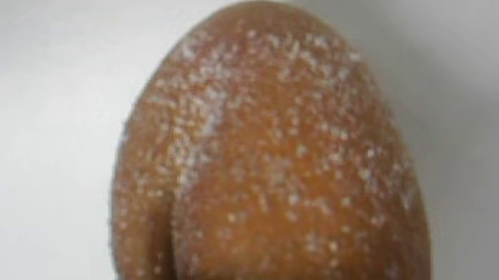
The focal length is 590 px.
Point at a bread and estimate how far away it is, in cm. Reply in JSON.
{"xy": [271, 255], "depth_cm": 8.0}
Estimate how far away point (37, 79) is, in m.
0.16
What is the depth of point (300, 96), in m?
0.09
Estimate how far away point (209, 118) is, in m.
0.09
